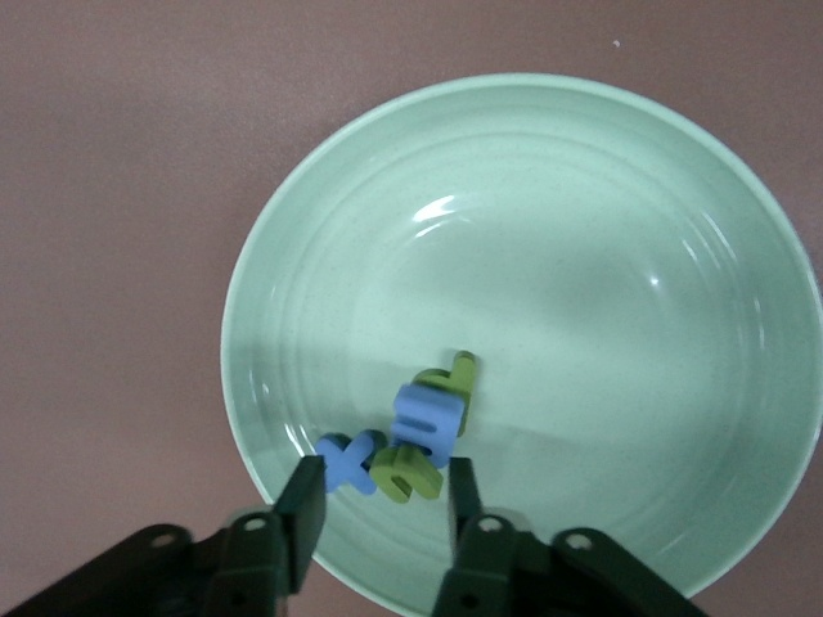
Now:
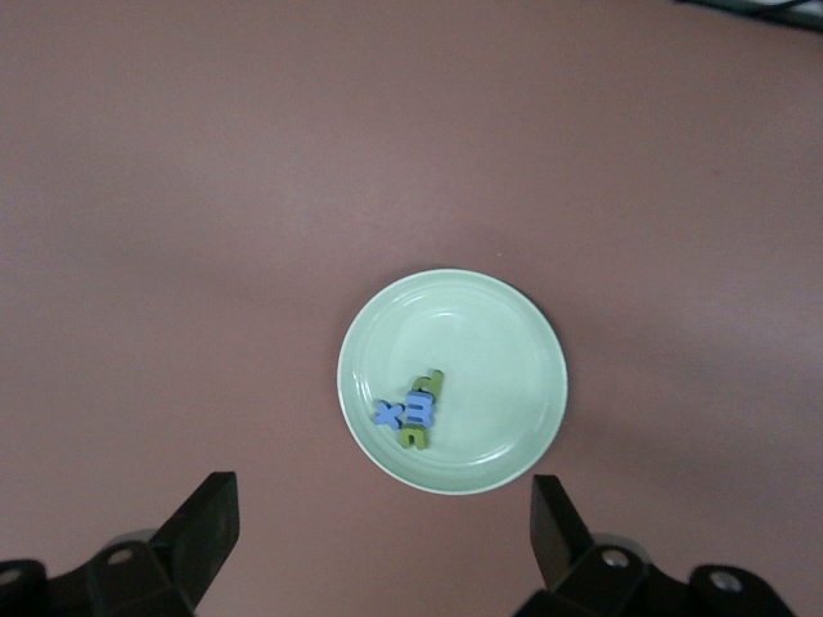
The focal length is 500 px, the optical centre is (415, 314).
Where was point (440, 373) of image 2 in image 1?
[471, 358]
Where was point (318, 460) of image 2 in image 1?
hidden
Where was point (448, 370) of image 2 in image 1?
[490, 351]
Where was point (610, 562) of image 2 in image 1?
on the gripper
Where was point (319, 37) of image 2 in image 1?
out of view
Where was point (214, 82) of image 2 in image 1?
out of view
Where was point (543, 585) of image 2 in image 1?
on the gripper
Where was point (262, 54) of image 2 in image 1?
out of view
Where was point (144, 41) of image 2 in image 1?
out of view
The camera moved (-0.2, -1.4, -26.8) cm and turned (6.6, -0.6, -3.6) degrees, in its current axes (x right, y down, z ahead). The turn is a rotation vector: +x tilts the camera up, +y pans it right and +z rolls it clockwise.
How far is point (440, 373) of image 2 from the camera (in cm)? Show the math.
Same point in image 1: (471, 358)
Lens distortion: small
With the camera's turn undone = (471, 358) rotated by (-6.6, 0.6, 3.6) degrees = (473, 421)
Shift in y = 421 - 373 = 48 px
Pixels from centre = 421 - 314 = 107 px
Depth = (focal length * move down - pixels from centre * move ahead) / shift = (500 * (-1.4) - 107 * (-26.8)) / 48 = (-700 - (-2867.6)) / 48 = 2167.6 / 48 = 45.2 cm
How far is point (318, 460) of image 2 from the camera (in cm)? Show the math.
Same point in image 1: hidden, so can't triangulate
Estimated depth ~ 48.6 cm
